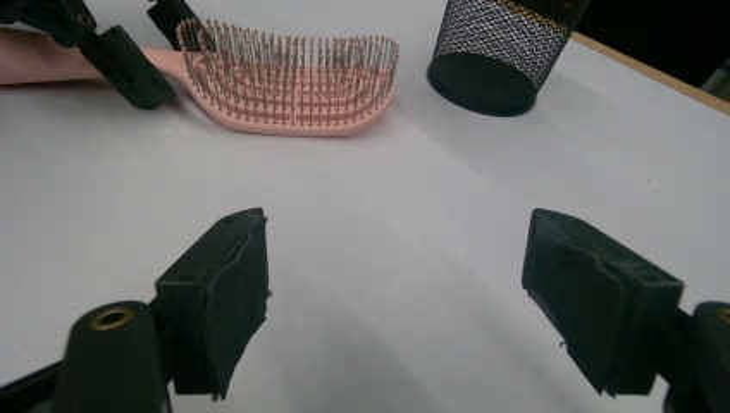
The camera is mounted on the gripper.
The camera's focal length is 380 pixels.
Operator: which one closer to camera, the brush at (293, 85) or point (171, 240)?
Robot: The brush at (293, 85) and point (171, 240) differ in depth, and the closer of them is point (171, 240).
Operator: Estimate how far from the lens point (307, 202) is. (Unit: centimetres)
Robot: In this image, the depth of point (307, 202) is roughly 17.9 centimetres.
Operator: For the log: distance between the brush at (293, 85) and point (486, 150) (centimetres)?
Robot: Measured point to point, the brush at (293, 85) and point (486, 150) are 12.1 centimetres apart.
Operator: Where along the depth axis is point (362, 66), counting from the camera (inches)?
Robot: Relative to the camera, point (362, 66) sits at a depth of 8.6 inches.
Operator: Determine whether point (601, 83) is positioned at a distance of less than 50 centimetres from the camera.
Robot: Yep.
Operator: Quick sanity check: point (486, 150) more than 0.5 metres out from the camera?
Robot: Nope.
